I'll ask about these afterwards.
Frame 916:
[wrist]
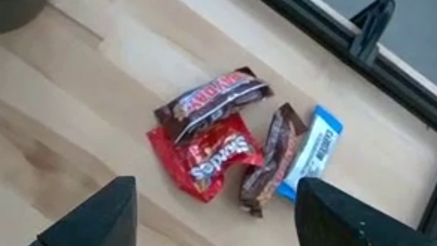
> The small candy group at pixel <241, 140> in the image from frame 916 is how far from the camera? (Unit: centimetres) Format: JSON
{"estimate_cm": 40.0}
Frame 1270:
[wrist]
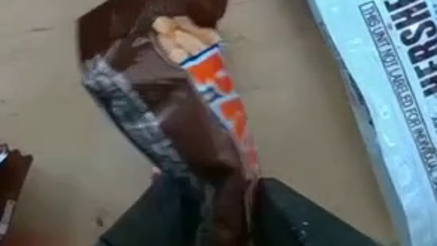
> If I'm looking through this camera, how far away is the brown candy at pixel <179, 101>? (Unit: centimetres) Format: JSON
{"estimate_cm": 9.1}
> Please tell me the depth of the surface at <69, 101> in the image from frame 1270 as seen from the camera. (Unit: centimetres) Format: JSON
{"estimate_cm": 11.6}
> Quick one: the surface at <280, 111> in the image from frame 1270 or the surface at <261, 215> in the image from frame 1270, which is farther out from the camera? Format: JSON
{"estimate": "surface at <280, 111> in the image from frame 1270"}
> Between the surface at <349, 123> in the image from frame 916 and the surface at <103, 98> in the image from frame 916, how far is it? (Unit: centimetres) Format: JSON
{"estimate_cm": 22.6}
